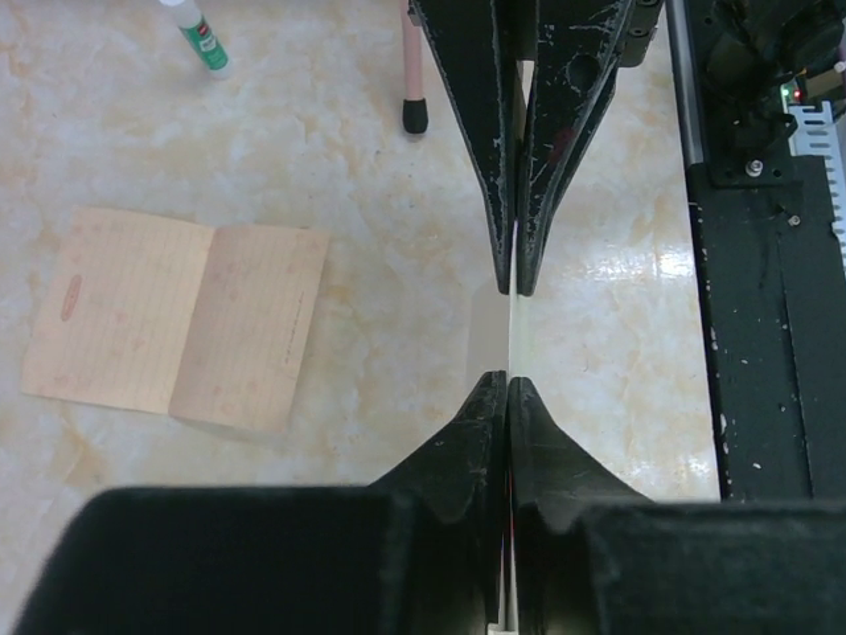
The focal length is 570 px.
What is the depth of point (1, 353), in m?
0.40
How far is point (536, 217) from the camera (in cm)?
16.6
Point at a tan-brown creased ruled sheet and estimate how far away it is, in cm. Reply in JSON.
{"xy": [171, 331], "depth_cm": 40.8}
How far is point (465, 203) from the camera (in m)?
0.45
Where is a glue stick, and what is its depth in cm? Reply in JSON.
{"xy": [201, 39], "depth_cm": 41.0}
